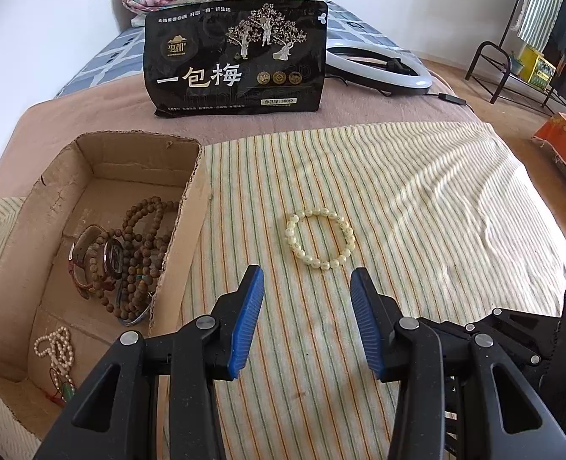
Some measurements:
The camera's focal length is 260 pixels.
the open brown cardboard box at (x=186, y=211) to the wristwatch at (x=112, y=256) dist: 3.2 inches
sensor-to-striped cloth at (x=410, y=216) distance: 9.4 inches
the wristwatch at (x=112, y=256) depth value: 6.9 inches
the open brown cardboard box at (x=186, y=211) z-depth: 6.5 inches
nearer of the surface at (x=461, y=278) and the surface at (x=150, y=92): the surface at (x=461, y=278)
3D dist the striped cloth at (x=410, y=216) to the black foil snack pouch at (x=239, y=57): 10.7 inches
